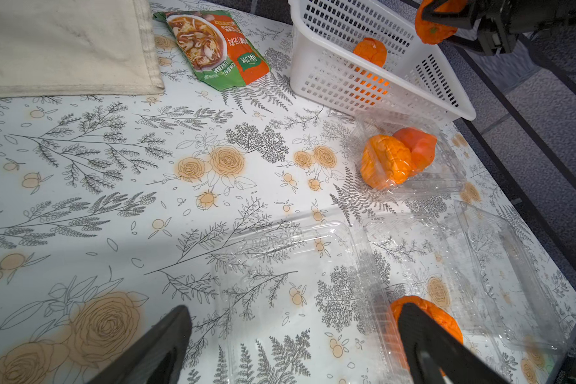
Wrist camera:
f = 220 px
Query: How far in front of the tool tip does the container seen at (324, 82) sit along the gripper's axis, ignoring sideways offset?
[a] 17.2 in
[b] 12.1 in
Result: [b] 12.1 in
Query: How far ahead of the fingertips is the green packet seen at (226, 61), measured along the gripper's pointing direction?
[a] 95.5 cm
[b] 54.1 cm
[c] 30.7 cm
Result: [c] 30.7 cm
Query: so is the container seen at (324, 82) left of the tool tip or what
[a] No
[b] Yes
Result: [a] No
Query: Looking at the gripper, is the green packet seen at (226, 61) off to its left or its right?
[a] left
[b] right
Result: [a] left
